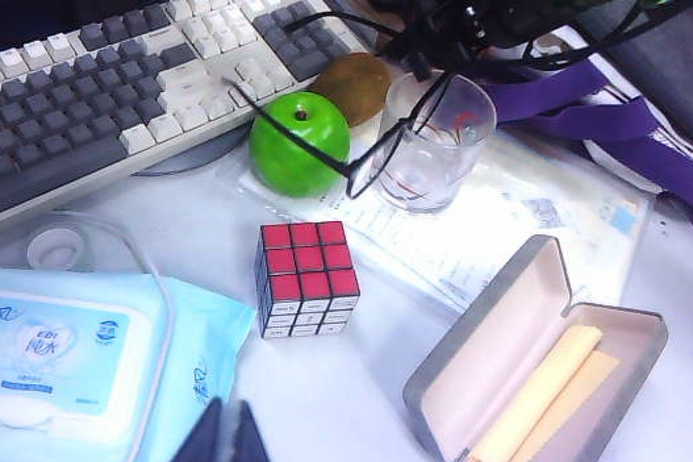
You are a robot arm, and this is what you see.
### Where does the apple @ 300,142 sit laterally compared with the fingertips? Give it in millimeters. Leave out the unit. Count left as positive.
-15

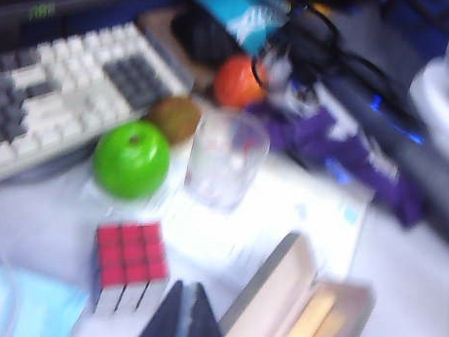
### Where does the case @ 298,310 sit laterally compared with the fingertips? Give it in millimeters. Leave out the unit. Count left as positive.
-72

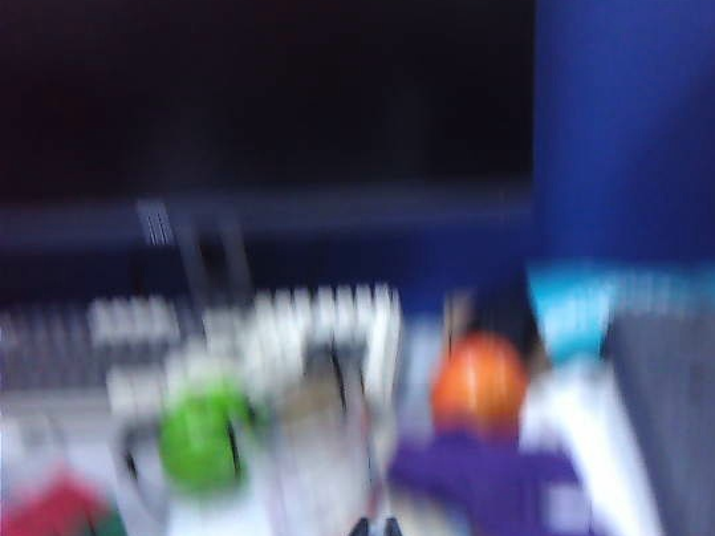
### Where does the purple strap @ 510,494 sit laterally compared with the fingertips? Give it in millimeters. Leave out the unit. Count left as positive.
-50

